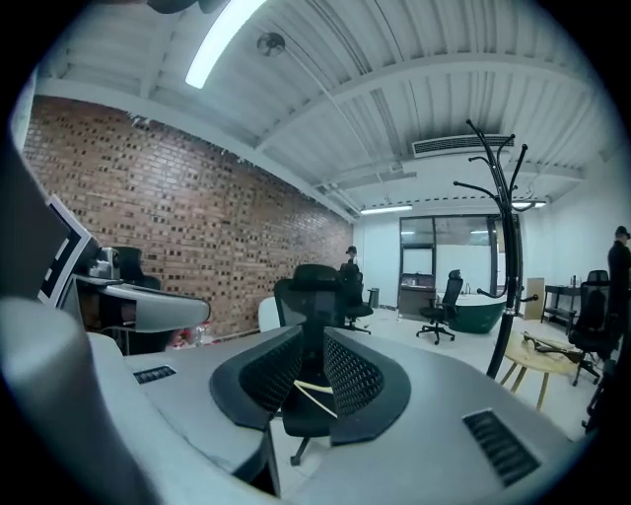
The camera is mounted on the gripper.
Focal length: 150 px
Q1. Give me the range from the camera to pixel x=215, y=160.
(a) 127 centimetres
(b) 237 centimetres
(c) 37 centimetres
(d) 68 centimetres
A1. (b)

Q2. Give me the range from the camera to pixel x=267, y=150.
(a) 721 centimetres
(b) 505 centimetres
(c) 354 centimetres
A2. (c)

Q3. Give me the range from the camera to pixel x=429, y=191.
(a) 302 centimetres
(b) 491 centimetres
A3. (b)

Q4. Give me the range from the camera to pixel x=348, y=188.
(a) 2049 centimetres
(b) 1006 centimetres
(c) 494 centimetres
(d) 243 centimetres
A4. (c)

Q5. Give me the range from the camera to pixel x=203, y=179.
(a) 136 centimetres
(b) 83 centimetres
(c) 223 centimetres
A5. (c)

